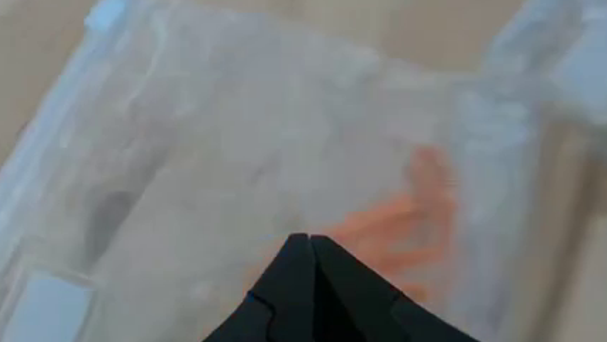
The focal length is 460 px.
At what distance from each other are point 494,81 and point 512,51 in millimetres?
16

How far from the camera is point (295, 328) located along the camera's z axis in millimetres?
62

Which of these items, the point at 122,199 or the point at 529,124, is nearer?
the point at 122,199

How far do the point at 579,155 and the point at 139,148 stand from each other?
152 millimetres

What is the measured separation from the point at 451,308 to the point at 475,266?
1.6 cm

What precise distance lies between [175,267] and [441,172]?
0.09 metres

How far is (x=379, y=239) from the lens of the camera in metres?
0.15

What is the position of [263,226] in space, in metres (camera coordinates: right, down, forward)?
(-0.013, 0.018, 0.147)

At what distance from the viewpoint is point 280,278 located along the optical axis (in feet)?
0.26

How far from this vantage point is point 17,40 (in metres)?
0.16

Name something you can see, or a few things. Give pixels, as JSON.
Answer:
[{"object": "clear zip bag", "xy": [168, 158]}]

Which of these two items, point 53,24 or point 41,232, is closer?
point 41,232

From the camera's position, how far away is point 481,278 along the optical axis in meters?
0.15

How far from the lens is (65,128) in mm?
153

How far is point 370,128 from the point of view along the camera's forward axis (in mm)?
163

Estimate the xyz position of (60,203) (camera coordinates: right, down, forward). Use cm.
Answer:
(-7.9, 1.1, 14.3)

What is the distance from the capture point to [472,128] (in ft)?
0.55
